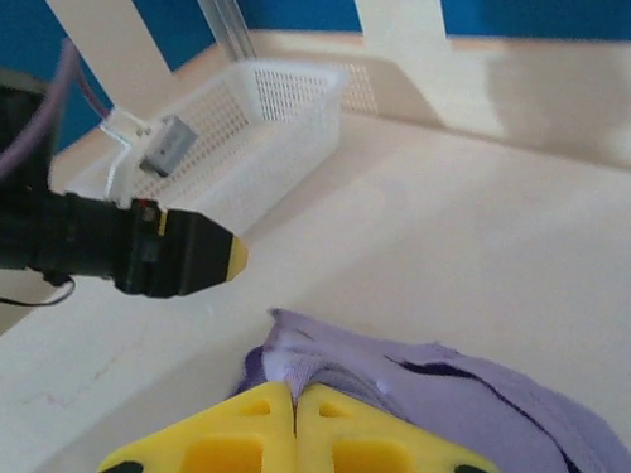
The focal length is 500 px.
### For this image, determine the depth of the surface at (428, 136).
Its depth is about 65.3 cm.

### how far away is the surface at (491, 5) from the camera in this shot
The surface at (491, 5) sits about 50.0 cm away.

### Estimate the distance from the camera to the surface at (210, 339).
I'd say 52.0 cm.

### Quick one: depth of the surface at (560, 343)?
That's 40.2 cm.

